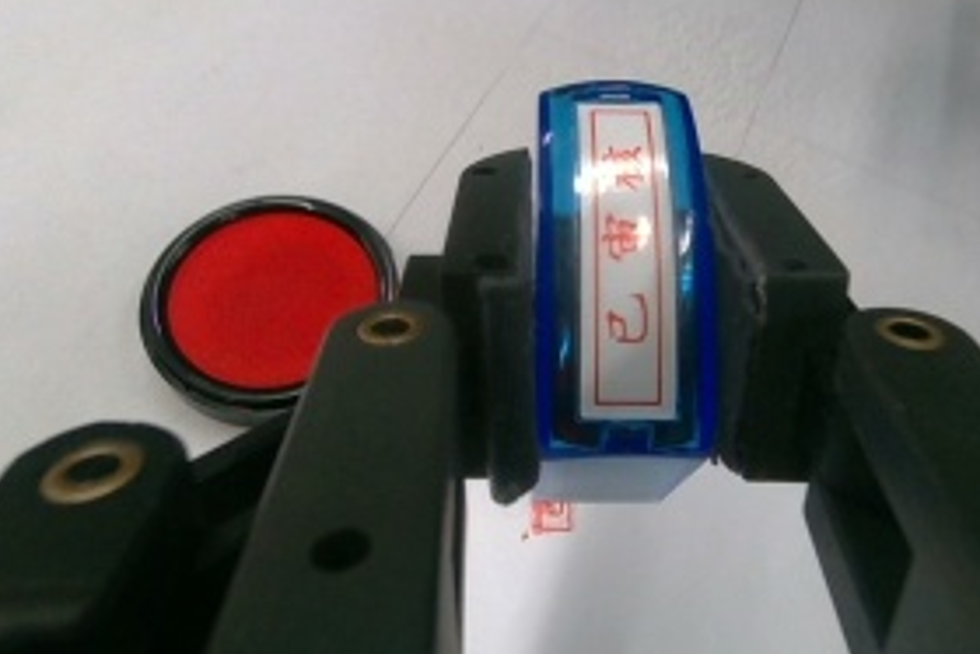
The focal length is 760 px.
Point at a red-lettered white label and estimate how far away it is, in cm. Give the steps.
Pixel: (624, 368)
Edge pixels: (626, 106), (626, 417)
Size in pixels = 417 - 106 = 311 px
Real size ≈ 4.0 cm
Depth = focal length · real size / size in pixels = 760 · 4.0 / 311 = 9.8 cm
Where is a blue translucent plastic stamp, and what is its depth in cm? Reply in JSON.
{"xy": [624, 309], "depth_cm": 9.3}
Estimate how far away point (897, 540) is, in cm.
7.4
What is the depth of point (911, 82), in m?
0.314
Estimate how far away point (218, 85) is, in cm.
26.0
